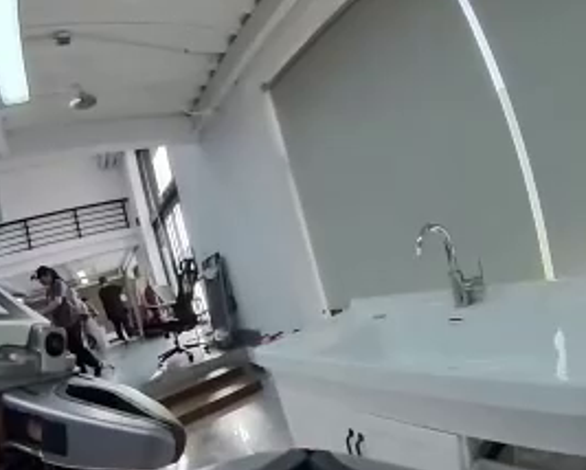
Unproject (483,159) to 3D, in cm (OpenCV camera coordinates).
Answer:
(98.2, -42.3, 158.5)

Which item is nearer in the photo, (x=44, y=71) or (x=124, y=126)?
(x=44, y=71)

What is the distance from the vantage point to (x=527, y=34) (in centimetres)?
128.2

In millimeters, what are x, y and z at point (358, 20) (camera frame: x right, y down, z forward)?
(408, -1433, 2050)

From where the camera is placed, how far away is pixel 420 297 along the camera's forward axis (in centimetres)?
110.0

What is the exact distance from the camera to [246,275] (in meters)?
3.506

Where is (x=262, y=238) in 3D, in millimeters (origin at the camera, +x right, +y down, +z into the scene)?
(-288, 27, 3116)

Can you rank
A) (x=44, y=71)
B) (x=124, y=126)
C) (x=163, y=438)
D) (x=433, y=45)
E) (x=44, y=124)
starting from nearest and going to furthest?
(x=163, y=438)
(x=433, y=45)
(x=44, y=71)
(x=44, y=124)
(x=124, y=126)

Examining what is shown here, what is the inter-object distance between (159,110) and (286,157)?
1.567 metres

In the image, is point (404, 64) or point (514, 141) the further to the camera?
point (404, 64)

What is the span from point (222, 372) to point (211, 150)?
236.4 cm

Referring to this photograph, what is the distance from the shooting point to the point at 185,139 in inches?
144.11

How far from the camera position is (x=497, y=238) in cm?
158.5

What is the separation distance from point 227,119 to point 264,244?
4.214 ft

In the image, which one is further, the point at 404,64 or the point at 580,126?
the point at 404,64

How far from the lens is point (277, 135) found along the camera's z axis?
2902 mm

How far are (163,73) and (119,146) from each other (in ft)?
2.934

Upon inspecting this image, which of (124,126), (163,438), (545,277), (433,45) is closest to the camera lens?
(163,438)

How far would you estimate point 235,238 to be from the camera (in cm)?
352.9

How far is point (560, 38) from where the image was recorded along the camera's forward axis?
3.819 ft

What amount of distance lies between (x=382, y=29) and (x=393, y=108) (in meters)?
0.514

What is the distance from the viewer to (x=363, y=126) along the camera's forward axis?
219.1 centimetres

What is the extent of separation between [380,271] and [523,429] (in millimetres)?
1887
